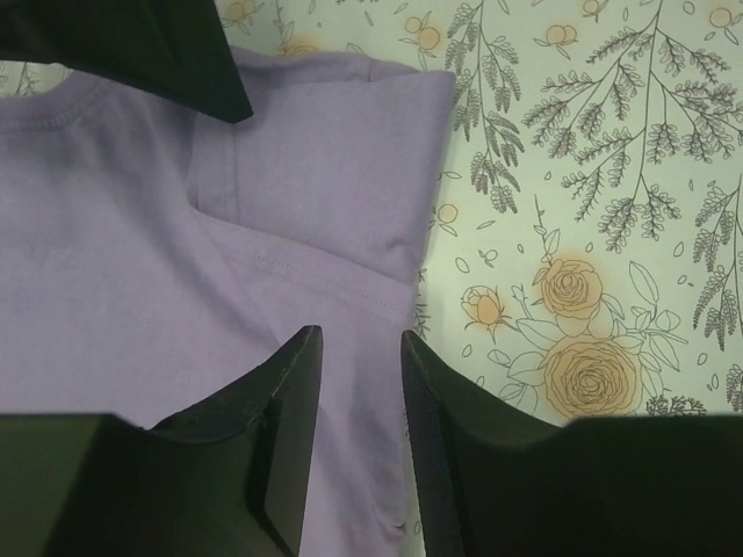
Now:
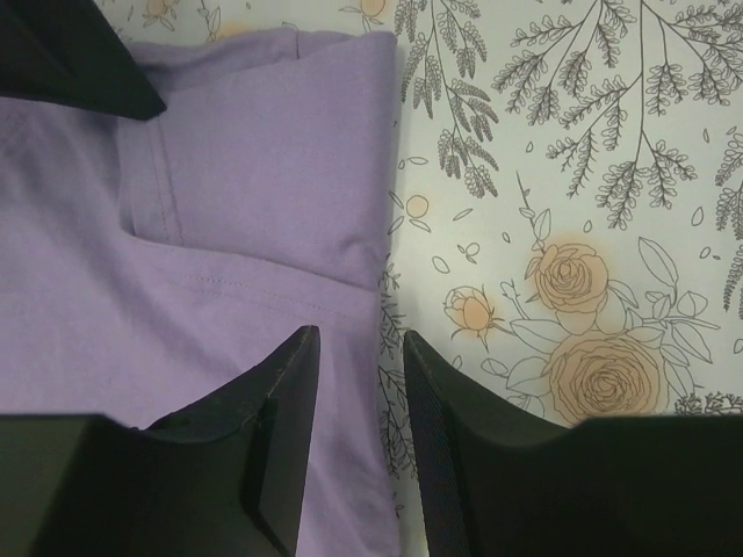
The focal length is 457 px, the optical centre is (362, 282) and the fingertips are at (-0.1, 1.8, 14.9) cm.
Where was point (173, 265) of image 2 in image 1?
[234, 242]
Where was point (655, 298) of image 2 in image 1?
[638, 313]
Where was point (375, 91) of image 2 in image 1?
[434, 119]
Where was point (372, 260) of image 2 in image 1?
[412, 260]
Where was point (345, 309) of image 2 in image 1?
[385, 299]
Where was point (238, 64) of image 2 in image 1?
[312, 76]
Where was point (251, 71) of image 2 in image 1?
[324, 85]
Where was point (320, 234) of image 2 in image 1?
[370, 234]
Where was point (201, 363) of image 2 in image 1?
[242, 333]
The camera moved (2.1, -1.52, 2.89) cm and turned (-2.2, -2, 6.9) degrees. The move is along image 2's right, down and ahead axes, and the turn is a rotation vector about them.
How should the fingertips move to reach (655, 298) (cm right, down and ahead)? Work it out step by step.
In image 1: (638, 313)
Lens distortion: small
Corrected for the turn = (638, 313) rotated by (2.2, 2, -6.9) degrees = (661, 261)
Shift in y = 261 - 298 = -37 px
Pixels from centre = 261 - 282 = -21 px
Depth = (focal length * move down - pixels from centre * move ahead) / shift = (457 * (-1.52) - (-21) * 2.89) / (-37) = (-694.64 - (-60.69)) / (-37) = -633.95 / (-37) = 17.1 cm
Right of the camera = (x - centre x) * depth / focal length = (655 - 362) * 17.1 / 457 = 11.0 cm
Down from the camera = (y - centre y) * depth / focal length = (298 - 282) * 17.1 / 457 = 0.6 cm
From the fingertips = (right, down, depth) - fingertips = (11.0, 0.6, 17.1) - (-0.1, 1.8, 14.9) = (11.1, -1.2, 2.2) cm
Is that point where the fingertips would close? no
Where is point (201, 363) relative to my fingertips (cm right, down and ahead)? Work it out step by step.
In image 1: (242, 333)
Lens distortion: small
Corrected for the turn = (242, 333) rotated by (2.2, 2, -6.9) degrees = (265, 328)
Shift in x = 265 - 201 = 64 px
Pixels from centre = 265 - 362 = -97 px
Depth = (focal length * move right - pixels from centre * move ahead) / shift = (457 * 2.1 - (-97) * 2.89) / 64 = (959.7 - (-280.33)) / 64 = 1240.03 / 64 = 19.4 cm
Right of the camera = (x - centre x) * depth / focal length = (201 - 362) * 19.4 / 457 = -6.8 cm
Down from the camera = (y - centre y) * depth / focal length = (363 - 282) * 19.4 / 457 = 3.4 cm
From the fingertips = (right, down, depth) - fingertips = (-6.8, 3.4, 19.4) - (-0.1, 1.8, 14.9) = (-6.7, 1.6, 4.5) cm
Is that point where the fingertips would close? no
